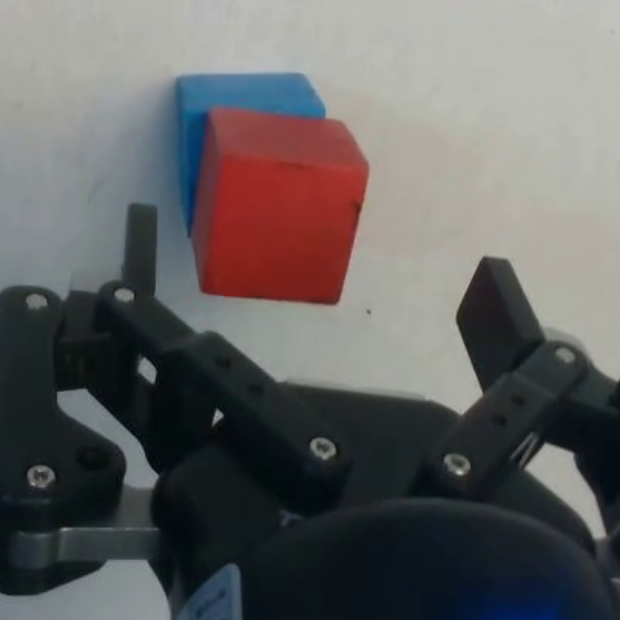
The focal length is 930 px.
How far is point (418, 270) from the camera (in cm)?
42.5
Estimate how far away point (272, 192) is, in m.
0.295
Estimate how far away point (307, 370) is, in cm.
45.1
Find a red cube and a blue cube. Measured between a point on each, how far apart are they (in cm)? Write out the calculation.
Red cube: at (283, 178), depth ≈ 29.2 cm
Blue cube: at (286, 93), depth ≈ 34.8 cm
Difference across the image ≈ 4.4 cm
Depth difference = 34.8 - 29.2 = 5.6 cm
Total distance = √(difference across the image² + depth difference²) = √(4.4² + 5.6²) = 7.1 cm
